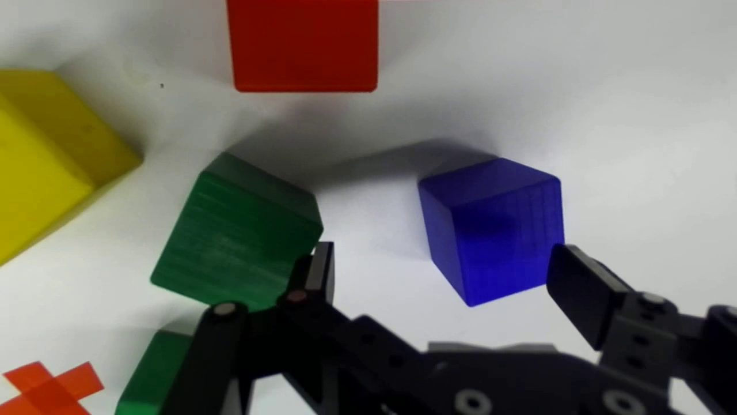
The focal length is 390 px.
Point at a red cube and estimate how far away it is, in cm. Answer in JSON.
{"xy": [303, 41], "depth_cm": 13.3}
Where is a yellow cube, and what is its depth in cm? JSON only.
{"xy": [65, 154], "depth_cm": 13.4}
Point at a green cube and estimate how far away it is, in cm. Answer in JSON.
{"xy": [249, 223], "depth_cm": 14.8}
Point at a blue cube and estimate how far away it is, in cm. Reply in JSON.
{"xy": [492, 203], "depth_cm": 16.3}
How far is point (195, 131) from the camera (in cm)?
18.1
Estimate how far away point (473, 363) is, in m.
0.082
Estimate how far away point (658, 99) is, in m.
0.218
